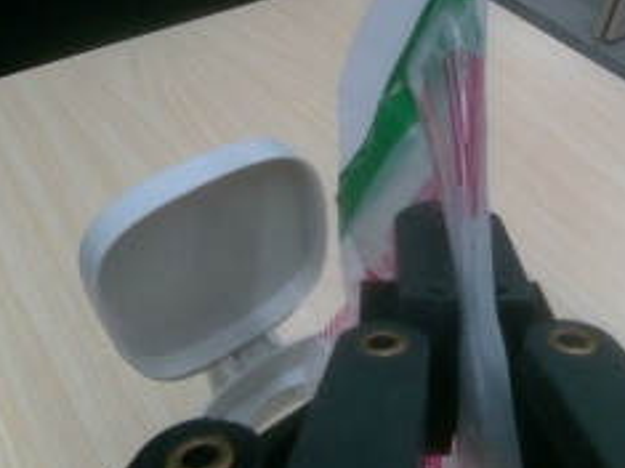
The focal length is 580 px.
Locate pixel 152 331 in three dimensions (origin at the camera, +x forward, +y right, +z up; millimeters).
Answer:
(179, -46, -28)

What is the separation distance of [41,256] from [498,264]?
1.102 feet

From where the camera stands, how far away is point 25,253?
36.7 centimetres

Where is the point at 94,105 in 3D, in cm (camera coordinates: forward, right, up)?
(45.5, -16.2, 9.8)

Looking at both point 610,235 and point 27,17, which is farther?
point 27,17

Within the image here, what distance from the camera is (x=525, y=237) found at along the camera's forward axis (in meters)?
0.365

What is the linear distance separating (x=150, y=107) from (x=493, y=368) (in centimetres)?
42.1

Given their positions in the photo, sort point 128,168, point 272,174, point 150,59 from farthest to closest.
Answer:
point 150,59 > point 128,168 > point 272,174

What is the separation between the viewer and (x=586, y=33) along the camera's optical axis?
66.12 inches

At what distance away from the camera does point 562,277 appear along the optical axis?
0.345 m

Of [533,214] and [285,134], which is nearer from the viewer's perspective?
[533,214]

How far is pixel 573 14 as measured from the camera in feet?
5.735

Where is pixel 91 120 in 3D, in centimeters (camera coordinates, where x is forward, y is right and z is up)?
(44.3, -15.9, 8.3)

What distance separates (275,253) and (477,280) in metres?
0.117

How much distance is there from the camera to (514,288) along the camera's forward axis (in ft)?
0.267

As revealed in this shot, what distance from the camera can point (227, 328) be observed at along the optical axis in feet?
0.659

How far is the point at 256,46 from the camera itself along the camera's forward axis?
19.92 inches

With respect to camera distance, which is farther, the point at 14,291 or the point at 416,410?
the point at 14,291

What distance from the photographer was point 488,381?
7.5cm

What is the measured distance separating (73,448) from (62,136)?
230mm

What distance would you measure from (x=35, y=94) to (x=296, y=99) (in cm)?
19.7

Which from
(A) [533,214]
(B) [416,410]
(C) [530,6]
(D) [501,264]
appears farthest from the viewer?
(C) [530,6]

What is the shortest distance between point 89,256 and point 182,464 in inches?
3.99
